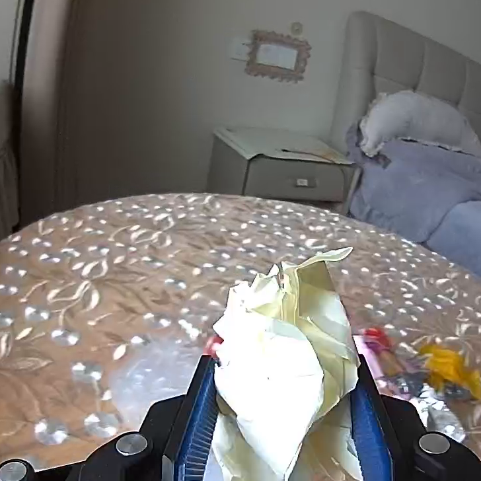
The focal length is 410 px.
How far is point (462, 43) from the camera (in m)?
1.794
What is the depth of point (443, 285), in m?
0.561
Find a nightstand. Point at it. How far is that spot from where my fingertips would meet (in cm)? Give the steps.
Where the fingertips would meet: pixel (277, 378), depth ≈ 13.1 cm
Nightstand: pixel (252, 162), depth ≈ 132.2 cm
Forward = object depth - fingertip depth = 132.2 - 13.1 = 119.1 cm
Right of the fingertips ≈ -8.6 cm
Down from the fingertips ≈ -40.0 cm
Straight-line distance = √(forward² + right² + down²) = √(119.1² + (-8.6)² + (-40.0)²) = 125.9 cm
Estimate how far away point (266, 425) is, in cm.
9.2
